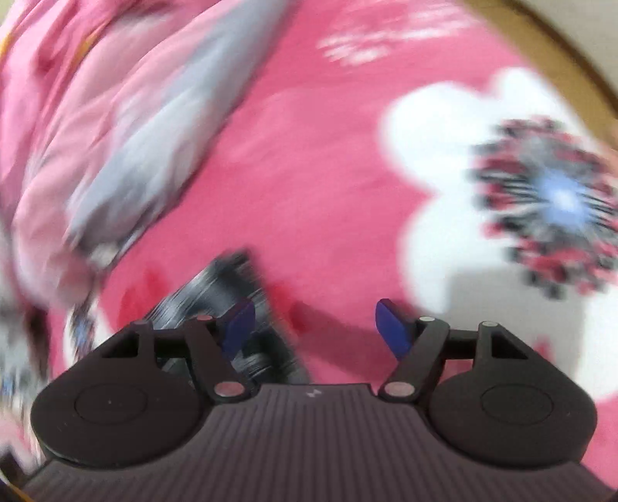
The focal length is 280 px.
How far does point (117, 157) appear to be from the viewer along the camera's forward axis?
0.805 feet

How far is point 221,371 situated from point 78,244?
0.34m

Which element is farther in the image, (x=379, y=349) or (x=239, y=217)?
(x=239, y=217)

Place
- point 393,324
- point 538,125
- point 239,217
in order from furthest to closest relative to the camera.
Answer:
point 239,217
point 538,125
point 393,324

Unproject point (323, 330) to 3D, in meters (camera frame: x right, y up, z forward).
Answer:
(0.006, -0.058, 0.178)

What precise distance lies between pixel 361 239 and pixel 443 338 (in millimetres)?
110

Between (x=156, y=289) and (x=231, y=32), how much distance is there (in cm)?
30.2

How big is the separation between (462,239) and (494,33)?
22.9 centimetres

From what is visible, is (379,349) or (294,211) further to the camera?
(294,211)

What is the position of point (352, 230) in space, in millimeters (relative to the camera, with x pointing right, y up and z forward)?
(25, 6, 188)

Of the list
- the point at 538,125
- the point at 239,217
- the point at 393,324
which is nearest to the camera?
the point at 393,324

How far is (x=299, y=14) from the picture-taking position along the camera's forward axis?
0.999 feet

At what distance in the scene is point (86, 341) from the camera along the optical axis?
0.32 metres

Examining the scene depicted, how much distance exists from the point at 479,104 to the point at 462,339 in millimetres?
179

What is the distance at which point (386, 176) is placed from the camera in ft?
0.62

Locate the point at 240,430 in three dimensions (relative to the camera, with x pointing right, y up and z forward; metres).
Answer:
(-0.014, -0.036, 0.044)

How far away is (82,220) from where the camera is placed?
24.4cm

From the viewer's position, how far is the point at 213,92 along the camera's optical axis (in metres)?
0.26

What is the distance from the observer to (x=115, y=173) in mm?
243

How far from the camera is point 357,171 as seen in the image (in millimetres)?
200

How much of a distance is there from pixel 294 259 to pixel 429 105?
0.15 metres

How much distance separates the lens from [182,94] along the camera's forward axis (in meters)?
0.25
